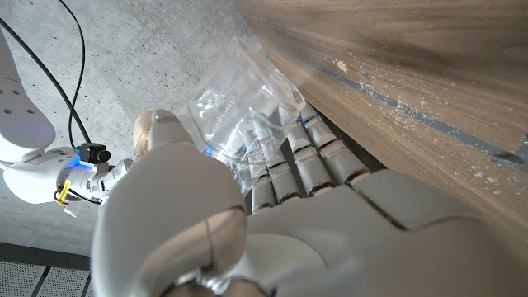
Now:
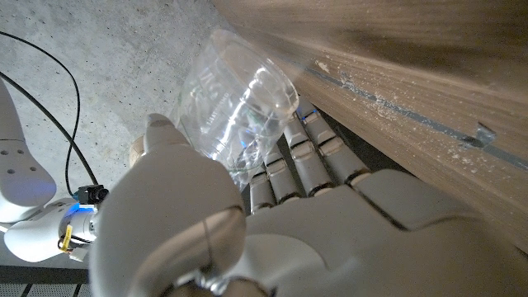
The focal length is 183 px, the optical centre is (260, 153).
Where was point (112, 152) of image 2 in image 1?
[103, 130]
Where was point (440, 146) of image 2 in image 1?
[461, 162]
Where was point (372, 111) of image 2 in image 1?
[387, 119]
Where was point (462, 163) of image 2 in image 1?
[484, 183]
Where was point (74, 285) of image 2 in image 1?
[43, 266]
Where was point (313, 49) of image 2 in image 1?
[335, 45]
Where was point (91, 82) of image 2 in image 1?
[91, 54]
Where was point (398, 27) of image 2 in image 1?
[454, 14]
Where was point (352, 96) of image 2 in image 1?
[368, 101]
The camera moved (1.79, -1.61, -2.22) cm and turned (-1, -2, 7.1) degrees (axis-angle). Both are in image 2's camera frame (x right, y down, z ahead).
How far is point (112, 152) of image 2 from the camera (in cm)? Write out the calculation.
Same point in image 1: (103, 130)
Lens distortion: small
With the camera's turn undone = (103, 130) rotated by (1, 2, -7.1) degrees = (112, 146)
Parallax in y = 146 - 152 = -6 px, too small to triangulate
Depth ~ 85.5 cm
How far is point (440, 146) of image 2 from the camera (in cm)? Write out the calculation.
Same point in image 1: (461, 162)
Lens distortion: small
With the camera's turn undone = (461, 162) rotated by (1, 2, -7.1) degrees = (475, 133)
Parallax in x = 475 - 440 = 35 px
Pixels from centre = 475 - 260 = 215 px
Depth = (focal length * move right - pixels from centre * move ahead) / parallax = (183 * 1.79 - 215 * (-2.22)) / 35 = (327.57 - (-477.3)) / 35 = 804.87 / 35 = 23.0 cm
